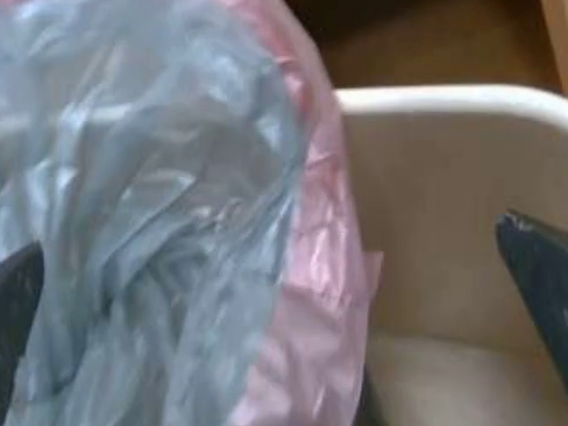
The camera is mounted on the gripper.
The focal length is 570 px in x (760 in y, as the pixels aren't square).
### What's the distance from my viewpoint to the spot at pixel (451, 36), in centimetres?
Depth: 61 centimetres.

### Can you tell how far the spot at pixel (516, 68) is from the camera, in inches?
Approximately 21 inches.

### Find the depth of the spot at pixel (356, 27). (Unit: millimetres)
It's about 689 millimetres away.

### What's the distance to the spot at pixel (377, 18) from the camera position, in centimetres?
It's about 68 centimetres away.

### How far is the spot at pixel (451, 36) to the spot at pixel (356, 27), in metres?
About 0.12 metres apart.

